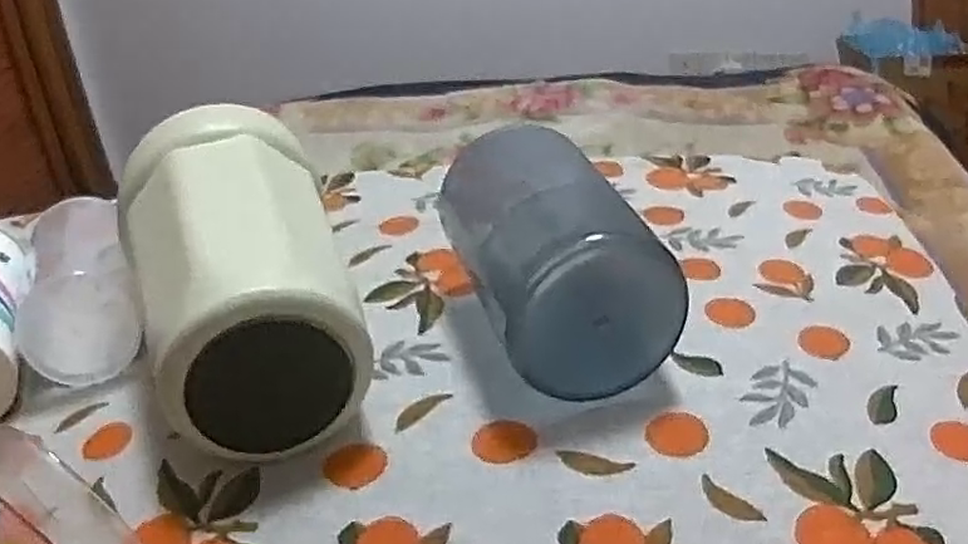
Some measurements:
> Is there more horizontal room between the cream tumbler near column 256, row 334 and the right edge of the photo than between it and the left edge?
Yes.
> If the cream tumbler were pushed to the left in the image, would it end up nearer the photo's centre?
No.
